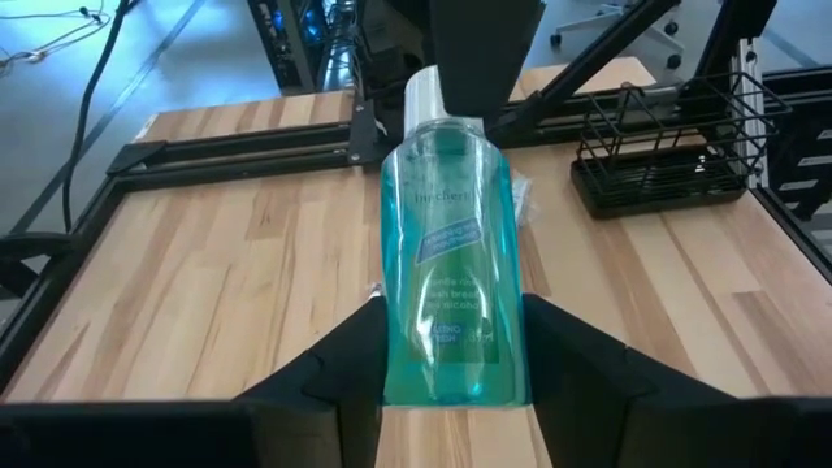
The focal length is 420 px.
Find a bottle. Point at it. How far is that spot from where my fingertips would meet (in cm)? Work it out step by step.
Where the fingertips would meet: pixel (457, 311), depth ≈ 11.0 cm
Bottle: pixel (449, 232), depth ≈ 9.9 cm
Forward = object depth − fingertip depth = 9.9 − 11.0 = -1.1 cm
Right of the fingertips ≈ -0.3 cm
Down from the fingertips ≈ -2.0 cm
Total distance = √(forward² + right² + down²) = √((-1.1)² + (-0.3)² + (-2.0)²) = 2.3 cm
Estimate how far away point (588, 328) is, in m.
0.085
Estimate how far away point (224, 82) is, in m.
2.510
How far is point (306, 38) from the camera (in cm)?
172.5
